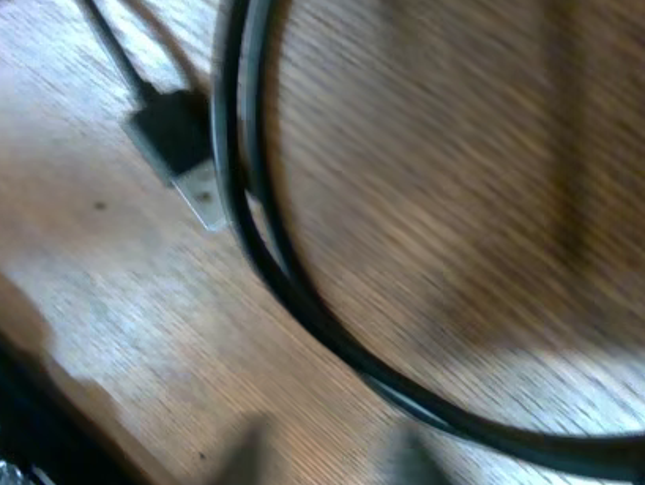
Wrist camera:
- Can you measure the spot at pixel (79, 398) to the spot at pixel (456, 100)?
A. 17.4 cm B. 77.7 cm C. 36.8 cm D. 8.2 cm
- A
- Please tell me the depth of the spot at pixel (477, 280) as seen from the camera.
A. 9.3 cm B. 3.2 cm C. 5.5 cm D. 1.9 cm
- A
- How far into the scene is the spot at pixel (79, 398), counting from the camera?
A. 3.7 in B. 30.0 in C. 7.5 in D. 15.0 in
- C
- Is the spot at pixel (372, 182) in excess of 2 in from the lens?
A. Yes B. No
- A
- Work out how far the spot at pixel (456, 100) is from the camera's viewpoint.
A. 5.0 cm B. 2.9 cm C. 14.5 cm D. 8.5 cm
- D
